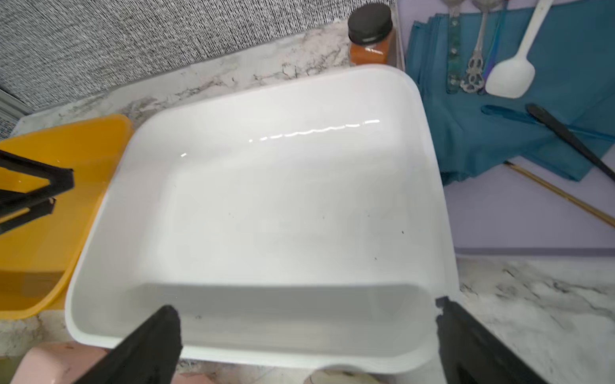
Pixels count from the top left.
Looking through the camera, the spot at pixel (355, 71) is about 0.272 m away.
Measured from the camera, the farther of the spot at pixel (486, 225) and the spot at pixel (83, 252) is the spot at pixel (83, 252).
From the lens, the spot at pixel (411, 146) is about 0.248 m away.
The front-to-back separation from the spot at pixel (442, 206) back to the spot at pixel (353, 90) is 0.095 m.
